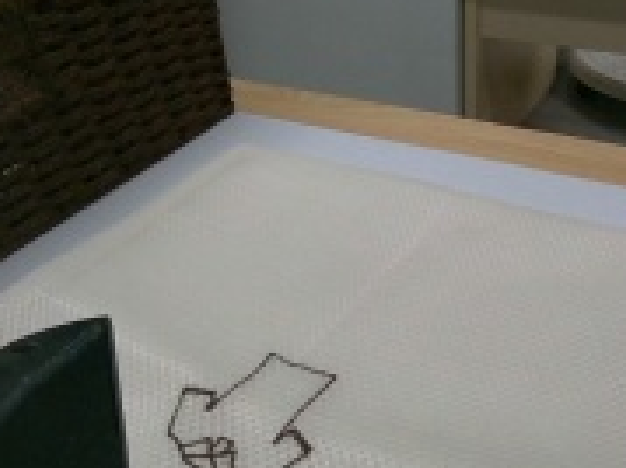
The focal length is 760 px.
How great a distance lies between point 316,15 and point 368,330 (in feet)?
4.75

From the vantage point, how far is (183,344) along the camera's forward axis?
330 millimetres

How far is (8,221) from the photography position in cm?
40.9

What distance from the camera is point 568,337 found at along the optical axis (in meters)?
0.30

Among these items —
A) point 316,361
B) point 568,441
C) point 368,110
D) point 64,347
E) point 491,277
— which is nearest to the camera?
point 64,347

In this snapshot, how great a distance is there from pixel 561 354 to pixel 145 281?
198mm

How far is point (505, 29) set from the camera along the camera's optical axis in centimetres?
148.4

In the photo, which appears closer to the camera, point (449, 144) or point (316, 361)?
point (316, 361)

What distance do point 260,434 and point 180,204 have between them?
191mm

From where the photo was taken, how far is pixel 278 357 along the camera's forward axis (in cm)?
31.5

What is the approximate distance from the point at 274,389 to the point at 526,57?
156.0cm

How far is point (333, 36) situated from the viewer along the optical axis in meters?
1.68

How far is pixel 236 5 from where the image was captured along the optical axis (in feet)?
5.87

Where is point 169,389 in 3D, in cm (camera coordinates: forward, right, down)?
(30.6, -5.6, 6.2)

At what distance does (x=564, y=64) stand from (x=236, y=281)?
173.5cm

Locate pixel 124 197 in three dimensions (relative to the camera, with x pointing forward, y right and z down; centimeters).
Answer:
(45.6, -10.7, -2.0)

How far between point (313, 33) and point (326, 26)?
0.04 metres

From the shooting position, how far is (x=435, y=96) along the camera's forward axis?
160.1 cm

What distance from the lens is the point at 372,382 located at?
0.970 feet

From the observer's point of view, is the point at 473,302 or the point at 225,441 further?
the point at 473,302

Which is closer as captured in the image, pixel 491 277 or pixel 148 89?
pixel 491 277

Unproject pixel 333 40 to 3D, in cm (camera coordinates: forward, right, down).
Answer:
(167.9, 5.0, -41.4)

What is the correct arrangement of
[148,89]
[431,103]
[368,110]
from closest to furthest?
1. [148,89]
2. [368,110]
3. [431,103]
